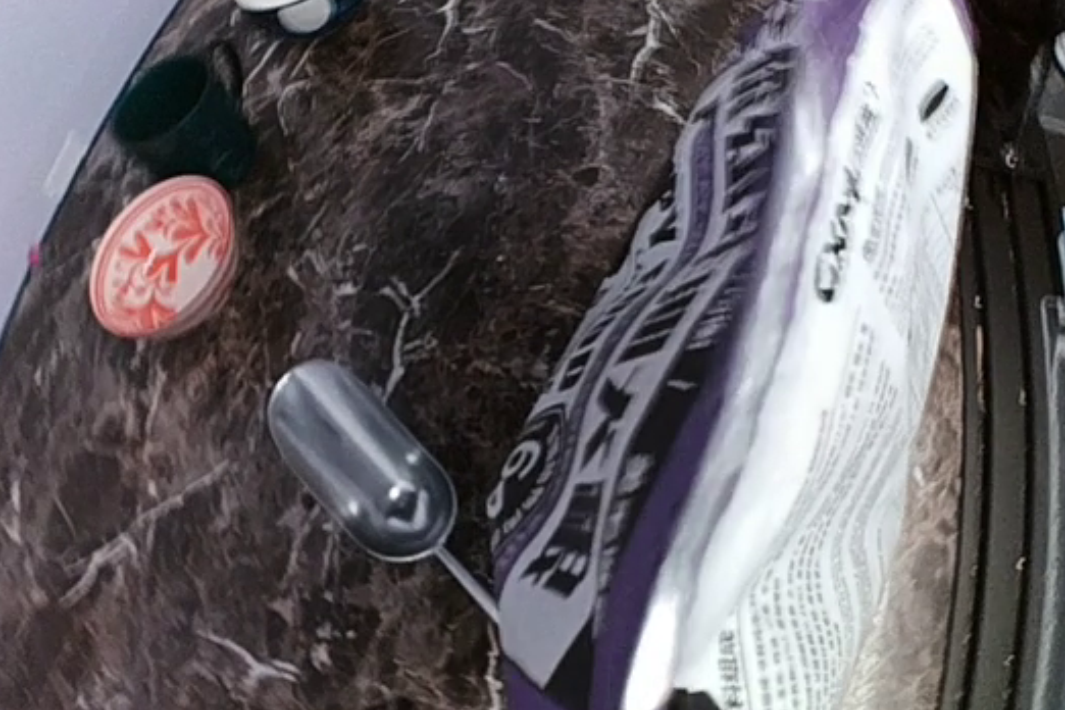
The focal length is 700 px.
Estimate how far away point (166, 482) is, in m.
0.405
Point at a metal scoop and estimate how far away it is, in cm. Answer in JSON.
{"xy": [362, 464], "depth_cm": 33.1}
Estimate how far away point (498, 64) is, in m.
0.489
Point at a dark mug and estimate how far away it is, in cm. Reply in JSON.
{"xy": [162, 107], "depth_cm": 45.8}
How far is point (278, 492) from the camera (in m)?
0.390
